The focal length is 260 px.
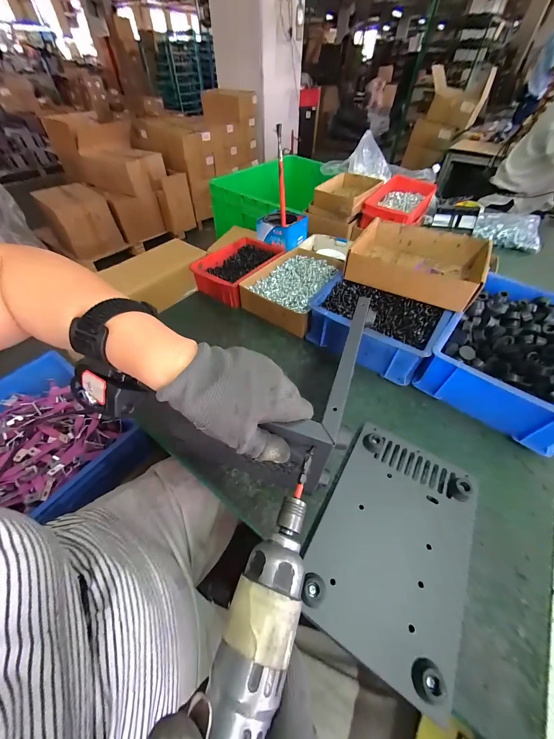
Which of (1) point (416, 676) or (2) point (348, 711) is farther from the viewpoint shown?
(2) point (348, 711)

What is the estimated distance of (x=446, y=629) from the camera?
9.67 inches

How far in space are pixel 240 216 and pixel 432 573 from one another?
1.123 metres

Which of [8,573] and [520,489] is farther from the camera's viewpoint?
[520,489]

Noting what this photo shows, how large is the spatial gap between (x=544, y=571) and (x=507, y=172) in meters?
1.714

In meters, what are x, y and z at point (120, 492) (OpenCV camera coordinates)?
(-0.262, 0.204, 0.434)

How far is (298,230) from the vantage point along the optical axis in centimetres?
63.2

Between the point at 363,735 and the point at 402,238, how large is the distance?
0.793 meters

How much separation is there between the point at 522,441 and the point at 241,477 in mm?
394

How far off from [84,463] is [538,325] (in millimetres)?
901

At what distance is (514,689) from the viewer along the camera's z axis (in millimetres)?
232

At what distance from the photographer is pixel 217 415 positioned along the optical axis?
197mm

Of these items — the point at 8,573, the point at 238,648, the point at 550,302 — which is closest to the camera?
the point at 238,648

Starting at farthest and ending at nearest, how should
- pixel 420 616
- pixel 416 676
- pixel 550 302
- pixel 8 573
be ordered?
pixel 550 302 → pixel 420 616 → pixel 416 676 → pixel 8 573

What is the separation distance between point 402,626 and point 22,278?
0.471m

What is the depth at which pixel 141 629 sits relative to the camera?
265 millimetres

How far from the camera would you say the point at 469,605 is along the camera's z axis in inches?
10.30

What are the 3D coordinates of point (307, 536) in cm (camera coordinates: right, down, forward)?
(3.4, 18.8, 29.3)

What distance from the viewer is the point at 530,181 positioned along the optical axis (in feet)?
3.936

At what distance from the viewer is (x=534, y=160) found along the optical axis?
1166mm

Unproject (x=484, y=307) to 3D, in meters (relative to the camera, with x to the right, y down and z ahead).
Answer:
(0.363, -0.108, 0.455)

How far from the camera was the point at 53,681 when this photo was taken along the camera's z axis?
174mm

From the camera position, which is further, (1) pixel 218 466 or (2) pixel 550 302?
(2) pixel 550 302
